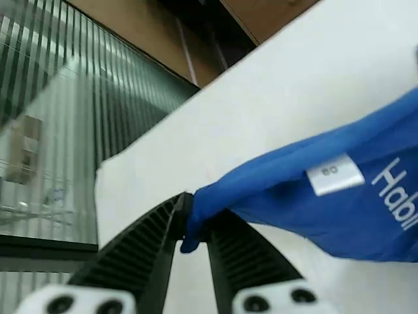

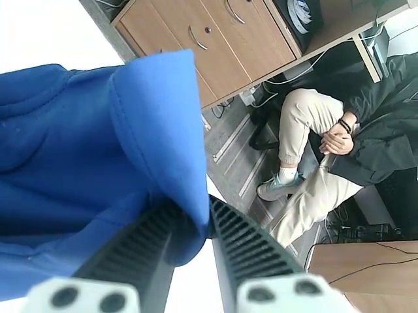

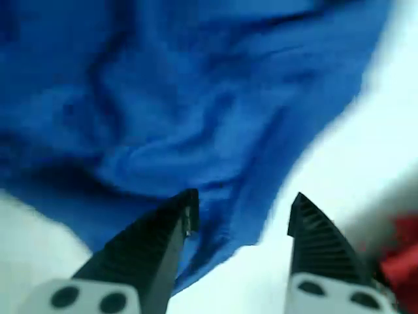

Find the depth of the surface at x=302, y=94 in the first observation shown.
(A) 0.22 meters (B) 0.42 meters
B
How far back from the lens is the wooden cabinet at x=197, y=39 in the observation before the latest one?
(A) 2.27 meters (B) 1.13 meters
B
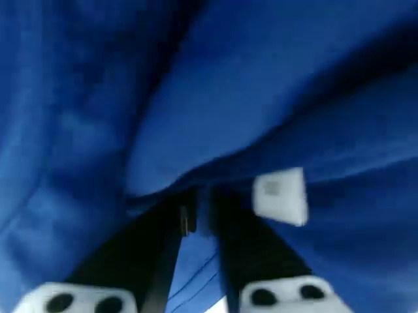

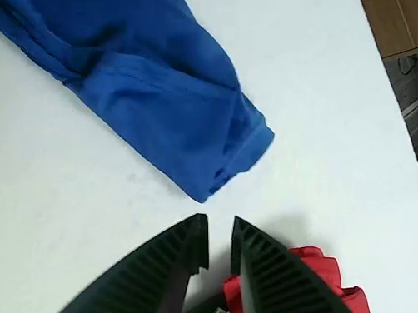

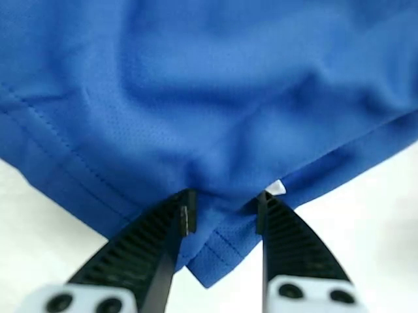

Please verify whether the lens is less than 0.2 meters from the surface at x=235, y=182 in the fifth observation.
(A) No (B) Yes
A
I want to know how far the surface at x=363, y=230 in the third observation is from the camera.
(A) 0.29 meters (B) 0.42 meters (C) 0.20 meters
C
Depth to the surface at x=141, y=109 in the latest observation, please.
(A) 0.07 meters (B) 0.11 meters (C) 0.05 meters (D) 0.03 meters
B
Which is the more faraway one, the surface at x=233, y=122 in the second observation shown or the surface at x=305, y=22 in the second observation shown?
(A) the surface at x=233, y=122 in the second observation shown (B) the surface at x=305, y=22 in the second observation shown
A
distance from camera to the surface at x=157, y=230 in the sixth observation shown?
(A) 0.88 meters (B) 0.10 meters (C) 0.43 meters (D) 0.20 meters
B
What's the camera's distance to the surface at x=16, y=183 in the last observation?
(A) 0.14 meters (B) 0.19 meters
A
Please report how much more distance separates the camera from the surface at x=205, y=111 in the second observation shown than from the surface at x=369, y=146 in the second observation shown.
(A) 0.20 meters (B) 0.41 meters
A
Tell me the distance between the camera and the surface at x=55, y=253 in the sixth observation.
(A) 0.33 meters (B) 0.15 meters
B
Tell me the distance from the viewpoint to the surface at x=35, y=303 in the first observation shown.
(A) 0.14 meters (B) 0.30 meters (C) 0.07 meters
C
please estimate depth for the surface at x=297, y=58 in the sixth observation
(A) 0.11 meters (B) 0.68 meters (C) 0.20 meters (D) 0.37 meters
A
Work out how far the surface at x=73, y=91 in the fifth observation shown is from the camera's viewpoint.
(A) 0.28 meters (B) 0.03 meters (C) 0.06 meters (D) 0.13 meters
A
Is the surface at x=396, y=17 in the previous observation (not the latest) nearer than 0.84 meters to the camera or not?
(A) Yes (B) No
B
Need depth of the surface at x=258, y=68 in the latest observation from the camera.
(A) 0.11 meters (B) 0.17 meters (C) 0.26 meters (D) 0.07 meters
A
